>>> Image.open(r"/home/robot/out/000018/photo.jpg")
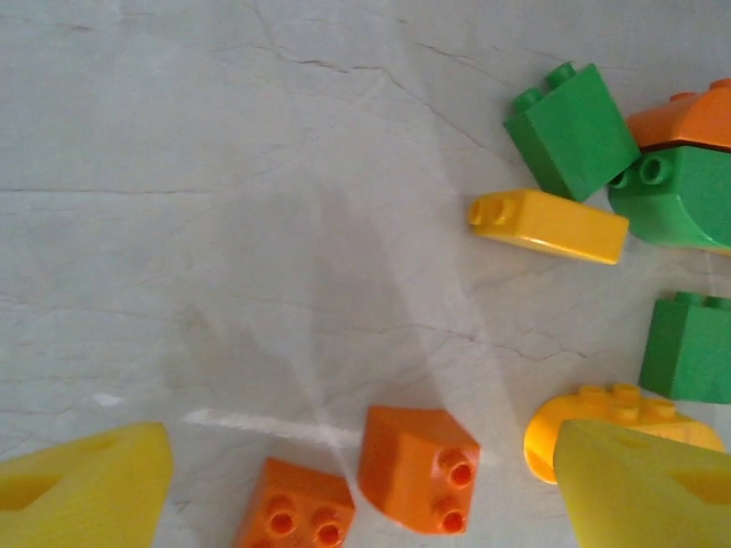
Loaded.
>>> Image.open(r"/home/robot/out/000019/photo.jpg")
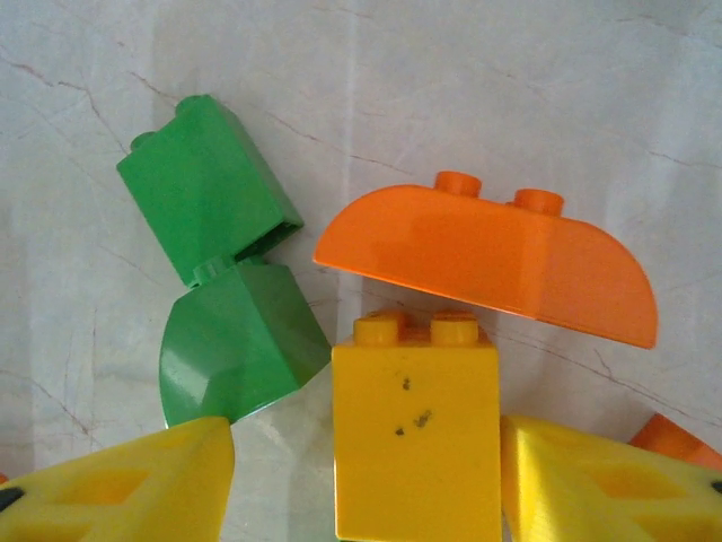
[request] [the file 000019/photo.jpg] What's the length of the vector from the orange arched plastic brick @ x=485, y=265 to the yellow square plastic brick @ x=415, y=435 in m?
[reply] 0.034
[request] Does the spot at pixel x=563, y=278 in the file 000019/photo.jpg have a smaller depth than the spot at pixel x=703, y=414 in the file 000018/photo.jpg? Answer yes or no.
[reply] yes
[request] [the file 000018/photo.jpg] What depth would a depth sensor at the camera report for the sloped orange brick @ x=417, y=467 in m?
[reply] 0.144
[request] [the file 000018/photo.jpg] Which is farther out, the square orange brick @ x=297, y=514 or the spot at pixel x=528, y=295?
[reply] spot at pixel x=528, y=295
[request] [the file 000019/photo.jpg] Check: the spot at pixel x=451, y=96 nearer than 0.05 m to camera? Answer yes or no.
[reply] no
